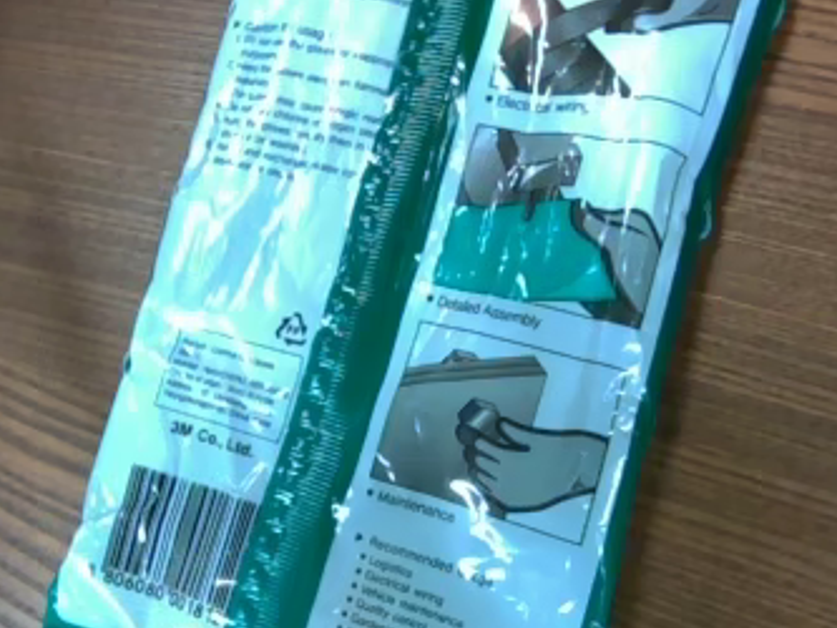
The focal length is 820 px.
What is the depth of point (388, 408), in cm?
18.9
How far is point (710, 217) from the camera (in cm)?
18.1
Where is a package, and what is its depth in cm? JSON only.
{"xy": [330, 596], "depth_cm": 19.2}
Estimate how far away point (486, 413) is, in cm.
18.4
